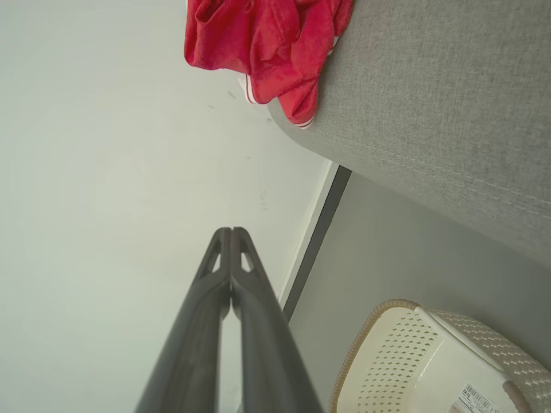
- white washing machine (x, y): Not found.
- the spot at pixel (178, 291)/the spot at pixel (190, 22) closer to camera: The spot at pixel (190, 22).
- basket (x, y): (391, 355)
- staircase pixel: Staircase not visible.
